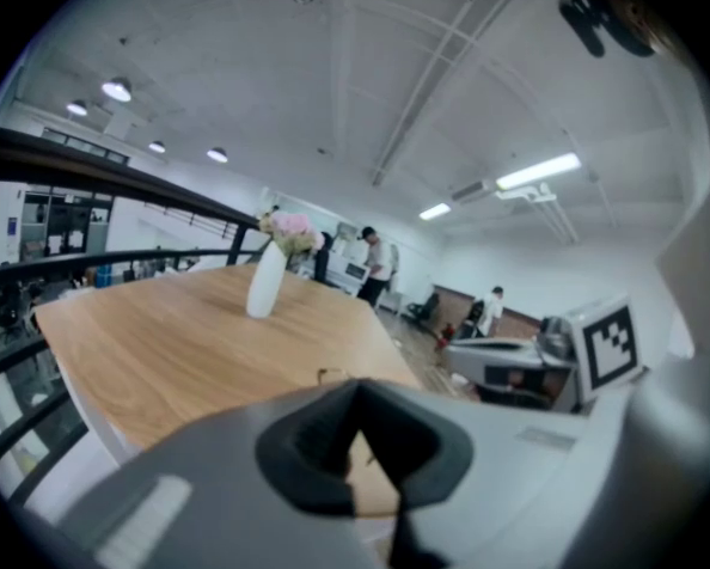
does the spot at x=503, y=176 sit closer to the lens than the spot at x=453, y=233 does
Yes
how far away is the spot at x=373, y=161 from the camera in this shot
About 3.91 m
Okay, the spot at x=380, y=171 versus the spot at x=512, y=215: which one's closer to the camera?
The spot at x=512, y=215
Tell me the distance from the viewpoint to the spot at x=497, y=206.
About 2.93 m
